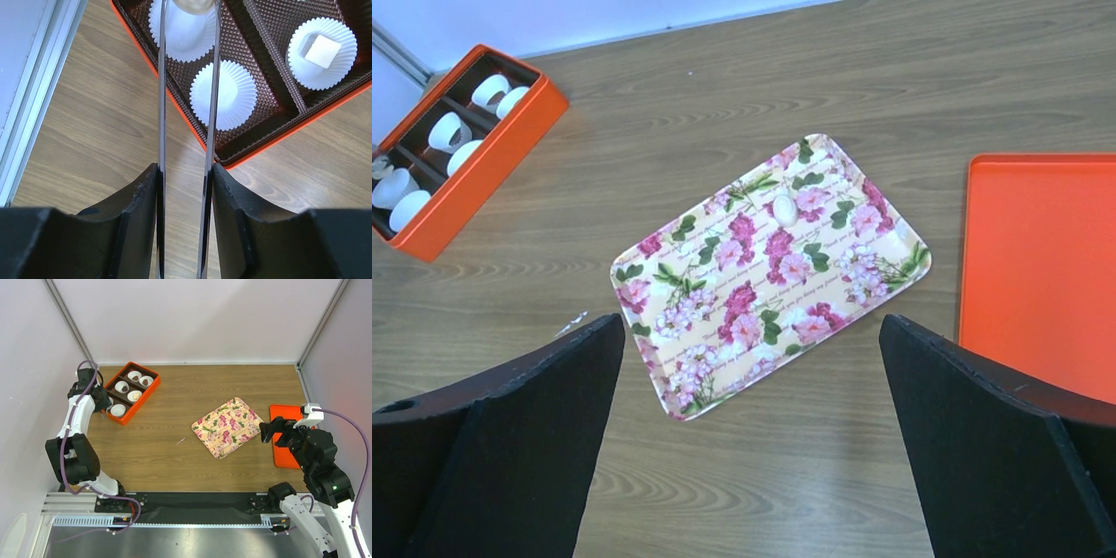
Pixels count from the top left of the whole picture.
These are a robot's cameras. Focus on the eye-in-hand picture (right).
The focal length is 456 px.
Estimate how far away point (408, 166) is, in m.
0.716
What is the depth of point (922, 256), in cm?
43.2
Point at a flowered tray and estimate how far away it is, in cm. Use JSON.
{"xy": [756, 291], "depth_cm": 47.2}
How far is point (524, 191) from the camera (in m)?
0.645
